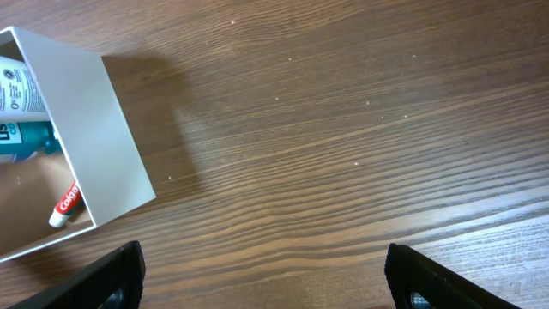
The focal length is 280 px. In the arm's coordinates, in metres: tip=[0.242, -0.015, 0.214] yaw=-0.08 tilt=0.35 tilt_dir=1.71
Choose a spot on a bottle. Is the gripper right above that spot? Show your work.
Bottle: pixel (21, 104)
Where the gripper would land: (288, 166)
Offset right in the image ≈ -0.226 m
Offset up in the image ≈ 0.062 m
Image right, in the arm's axes = (cos(yaw), sin(yaw)) = (cos(-0.08), sin(-0.08)) = (0.997, -0.080)
Image up, in the arm's axes = (-sin(yaw), cos(yaw)) = (0.080, 0.997)
Move = offset right · image right + offset up · image up = -0.226 · (0.997, -0.080) + 0.062 · (0.080, 0.997) = (-0.220, 0.080) m
Goal = tip + move = (0.242, -0.015) + (-0.220, 0.080) = (0.022, 0.065) m
Length of the move = √((-0.220)² + 0.080²) = 0.234 m
Lined up (within 0.02 m)? 0.234 ≥ 0.02, so no
